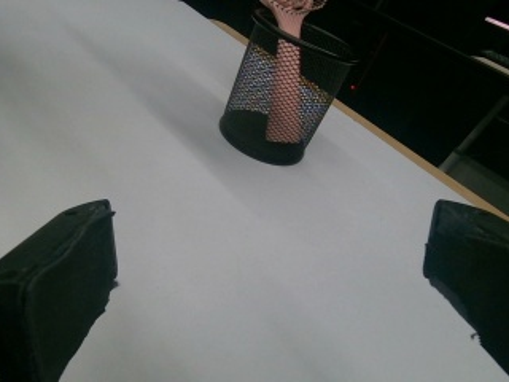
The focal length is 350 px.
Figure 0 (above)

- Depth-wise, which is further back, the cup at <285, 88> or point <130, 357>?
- The cup at <285, 88>
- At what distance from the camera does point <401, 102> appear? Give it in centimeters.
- Around 165.1 centimeters
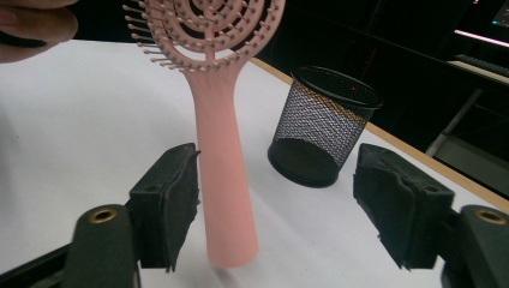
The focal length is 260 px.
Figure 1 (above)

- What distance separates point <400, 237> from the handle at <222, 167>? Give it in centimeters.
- Around 8.6 centimeters
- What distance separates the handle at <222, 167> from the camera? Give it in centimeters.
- Around 13.5 centimeters
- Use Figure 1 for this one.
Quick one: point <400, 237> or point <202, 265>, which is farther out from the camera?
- Point <202, 265>
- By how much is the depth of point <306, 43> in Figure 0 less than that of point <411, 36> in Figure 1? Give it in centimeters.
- 112.9 centimeters
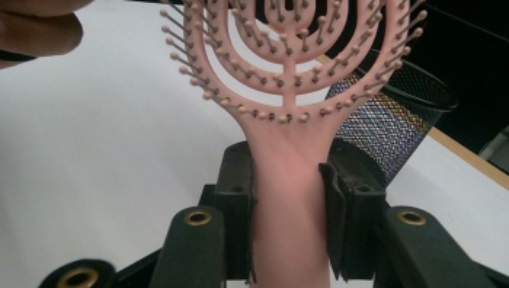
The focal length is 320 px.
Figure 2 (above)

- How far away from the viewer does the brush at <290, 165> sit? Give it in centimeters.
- Around 8.8 centimeters
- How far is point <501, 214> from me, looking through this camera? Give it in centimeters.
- Around 30.4 centimeters
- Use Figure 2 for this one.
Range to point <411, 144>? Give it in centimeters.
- Around 23.0 centimeters
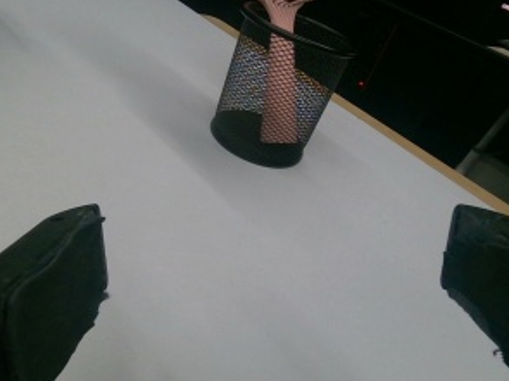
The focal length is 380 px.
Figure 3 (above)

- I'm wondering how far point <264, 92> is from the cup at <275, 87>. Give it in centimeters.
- Around 0.8 centimeters
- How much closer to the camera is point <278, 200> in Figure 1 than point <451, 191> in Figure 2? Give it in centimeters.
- 7.4 centimeters
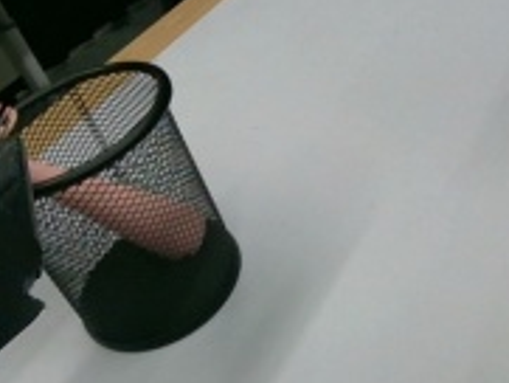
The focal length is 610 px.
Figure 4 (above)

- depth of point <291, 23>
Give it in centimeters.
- Around 48.9 centimeters
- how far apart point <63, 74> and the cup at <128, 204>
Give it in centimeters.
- Around 216.5 centimeters
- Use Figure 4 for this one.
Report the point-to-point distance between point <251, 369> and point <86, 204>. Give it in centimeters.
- Around 9.4 centimeters
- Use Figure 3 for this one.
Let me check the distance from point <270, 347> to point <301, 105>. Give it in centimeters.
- Around 17.1 centimeters
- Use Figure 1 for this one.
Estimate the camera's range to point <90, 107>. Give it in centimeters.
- Around 28.3 centimeters
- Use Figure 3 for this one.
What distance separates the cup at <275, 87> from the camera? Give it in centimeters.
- Around 26.3 centimeters
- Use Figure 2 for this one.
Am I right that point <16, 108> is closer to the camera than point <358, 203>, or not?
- No
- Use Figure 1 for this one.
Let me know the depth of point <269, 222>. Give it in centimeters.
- Around 21.3 centimeters
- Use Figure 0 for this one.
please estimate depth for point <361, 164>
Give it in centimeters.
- Around 35.9 centimeters
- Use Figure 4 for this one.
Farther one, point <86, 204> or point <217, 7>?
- Point <217, 7>
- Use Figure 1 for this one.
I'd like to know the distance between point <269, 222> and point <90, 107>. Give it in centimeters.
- Around 22.8 centimeters
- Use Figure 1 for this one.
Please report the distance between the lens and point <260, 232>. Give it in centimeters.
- Around 20.3 centimeters
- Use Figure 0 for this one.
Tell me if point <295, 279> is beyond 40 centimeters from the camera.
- No
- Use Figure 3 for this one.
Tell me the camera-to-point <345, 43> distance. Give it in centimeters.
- Around 28.7 centimeters
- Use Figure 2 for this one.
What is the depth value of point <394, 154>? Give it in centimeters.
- Around 23.2 centimeters
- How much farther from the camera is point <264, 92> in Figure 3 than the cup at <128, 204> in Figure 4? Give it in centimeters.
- 3.5 centimeters
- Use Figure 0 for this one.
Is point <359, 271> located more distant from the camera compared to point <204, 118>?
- No
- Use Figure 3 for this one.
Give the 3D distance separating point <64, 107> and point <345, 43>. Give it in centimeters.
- Around 21.4 centimeters
